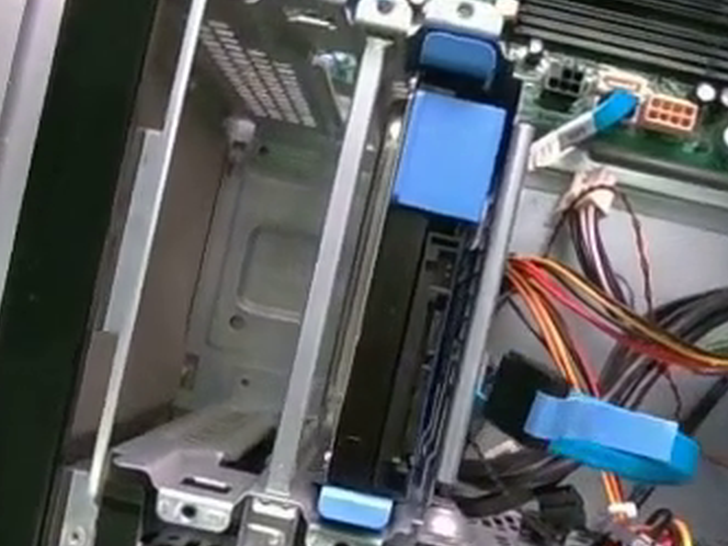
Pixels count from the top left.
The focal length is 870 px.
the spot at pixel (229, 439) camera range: 26.1 cm.
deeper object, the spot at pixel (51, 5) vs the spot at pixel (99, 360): The spot at pixel (51, 5).
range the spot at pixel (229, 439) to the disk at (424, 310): 9.1 cm.
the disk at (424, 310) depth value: 20.0 cm.
